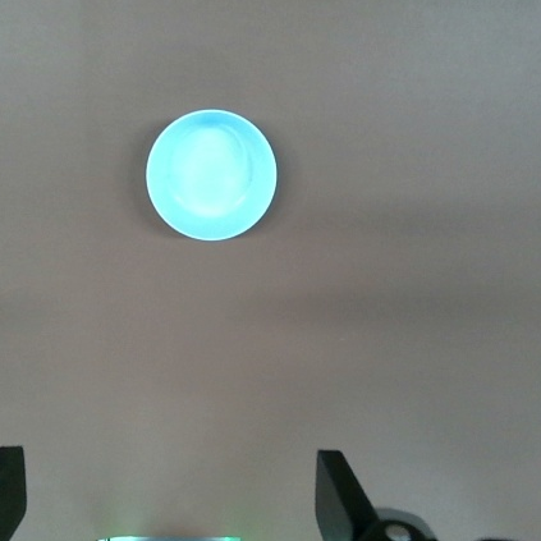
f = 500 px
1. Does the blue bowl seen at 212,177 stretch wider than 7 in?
No.
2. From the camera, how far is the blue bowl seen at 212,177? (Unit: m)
About 0.498 m.
